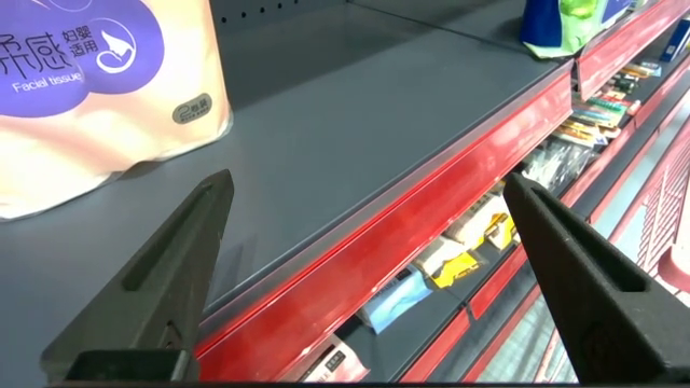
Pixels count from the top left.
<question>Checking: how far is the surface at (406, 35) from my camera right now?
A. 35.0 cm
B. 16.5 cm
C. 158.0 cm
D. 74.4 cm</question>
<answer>A. 35.0 cm</answer>
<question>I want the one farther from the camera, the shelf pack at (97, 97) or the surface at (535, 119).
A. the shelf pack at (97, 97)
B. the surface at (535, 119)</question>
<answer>B. the surface at (535, 119)</answer>
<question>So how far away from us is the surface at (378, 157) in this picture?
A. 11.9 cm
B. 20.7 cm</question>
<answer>B. 20.7 cm</answer>
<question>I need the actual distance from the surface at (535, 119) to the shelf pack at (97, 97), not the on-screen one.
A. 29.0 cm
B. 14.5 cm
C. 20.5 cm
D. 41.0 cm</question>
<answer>A. 29.0 cm</answer>
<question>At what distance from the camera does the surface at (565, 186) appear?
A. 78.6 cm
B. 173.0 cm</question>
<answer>A. 78.6 cm</answer>
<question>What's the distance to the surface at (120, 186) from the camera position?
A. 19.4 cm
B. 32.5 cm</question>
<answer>A. 19.4 cm</answer>
